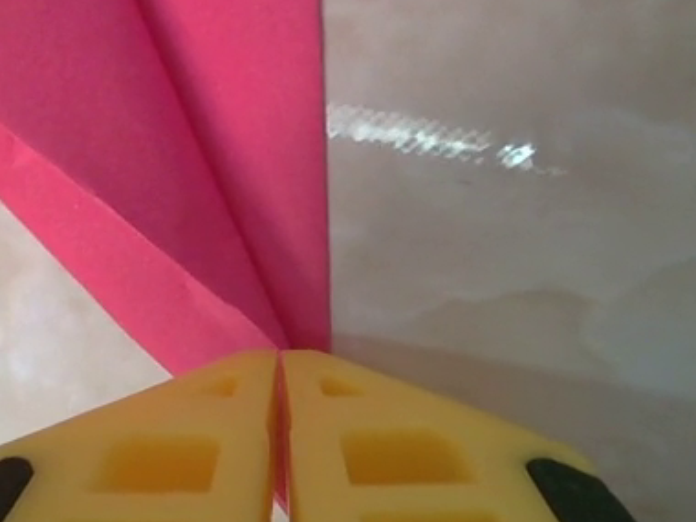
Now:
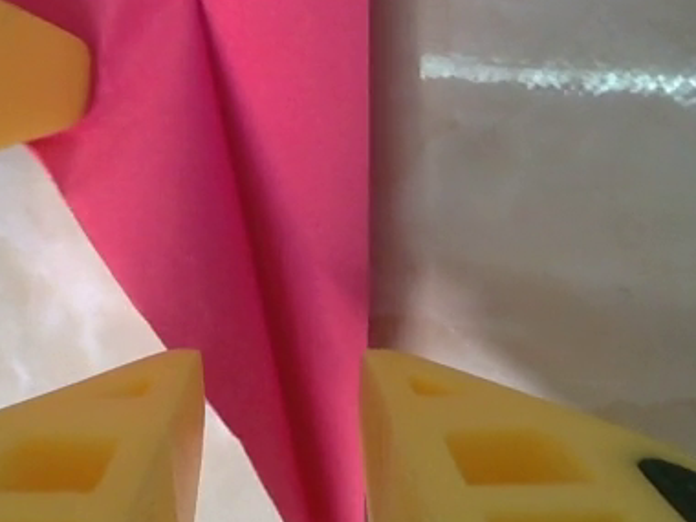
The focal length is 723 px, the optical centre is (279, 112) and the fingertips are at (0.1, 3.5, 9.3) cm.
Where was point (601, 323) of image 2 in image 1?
[442, 220]
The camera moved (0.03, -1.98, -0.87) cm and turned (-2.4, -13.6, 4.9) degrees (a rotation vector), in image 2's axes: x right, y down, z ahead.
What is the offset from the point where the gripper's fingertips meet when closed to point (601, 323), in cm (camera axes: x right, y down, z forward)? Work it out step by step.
Same point in image 1: (442, 220)
Lens distortion: small
Corrected for the turn = (442, 220) rotated by (2.4, 13.6, -4.9) degrees = (643, 174)
Parallax in y = 174 - 323 = -149 px
Pixels from centre = 174 - 112 = 62 px
Depth = (focal length × move down - pixels from centre × move ahead) / parallax = (723 × (-1.98) - 62 × (-0.87)) / (-149) = (-1431.54 - (-53.94)) / (-149) = -1377.6 / (-149) = 9.2 cm
Right of the camera = (x - centre x) × depth / focal length = (601 - 279) × 9.2 / 723 = 4.1 cm
Down from the camera = (y - centre y) × depth / focal length = (323 - 112) × 9.2 / 723 = 2.7 cm
From the fingertips = (right, down, depth) - fingertips = (4.1, 2.7, 9.2) - (0.1, 3.5, 9.3) = (4.0, -0.8, -0.1) cm
Is that point where the fingertips would close? maybe
